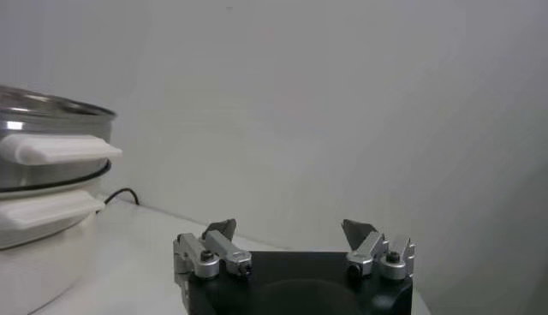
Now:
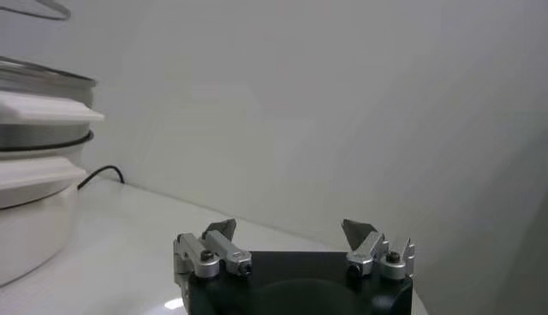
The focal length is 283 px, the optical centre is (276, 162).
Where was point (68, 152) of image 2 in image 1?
[89, 185]
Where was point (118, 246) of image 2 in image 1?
[134, 273]
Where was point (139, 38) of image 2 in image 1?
[154, 64]
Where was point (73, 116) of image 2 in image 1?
[93, 154]
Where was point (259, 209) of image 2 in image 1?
[271, 229]
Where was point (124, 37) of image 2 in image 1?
[140, 64]
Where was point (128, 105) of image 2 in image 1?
[144, 129]
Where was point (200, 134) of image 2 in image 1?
[213, 156]
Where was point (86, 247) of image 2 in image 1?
[103, 274]
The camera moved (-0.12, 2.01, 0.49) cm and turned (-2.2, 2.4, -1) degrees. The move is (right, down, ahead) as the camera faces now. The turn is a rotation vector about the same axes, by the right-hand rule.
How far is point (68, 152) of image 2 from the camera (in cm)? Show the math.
In image 1: (89, 185)
Lens distortion: small
Without the rotation = (89, 185) rotated by (2.2, -2.4, 1) degrees = (72, 171)
Shift in y = 171 - 152 = 19 px
Pixels from centre = 171 - 162 = 9 px
Depth = (focal length * move down - pixels from centre * move ahead) / shift = (283 * 2.01 - 9 * 0.49) / 19 = (568.83 - 4.41) / 19 = 564.42 / 19 = 29.7 cm
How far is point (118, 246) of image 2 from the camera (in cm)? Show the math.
In image 1: (134, 273)
Lens distortion: small
Without the rotation = (134, 273) rotated by (2.2, -2.4, 1) degrees = (119, 260)
Shift in y = 260 - 246 = 14 px
Pixels from centre = 260 - 162 = 98 px
Depth = (focal length * move down - pixels from centre * move ahead) / shift = (283 * 2.01 - 98 * 0.49) / 14 = (568.83 - 48.02) / 14 = 520.81 / 14 = 37.2 cm
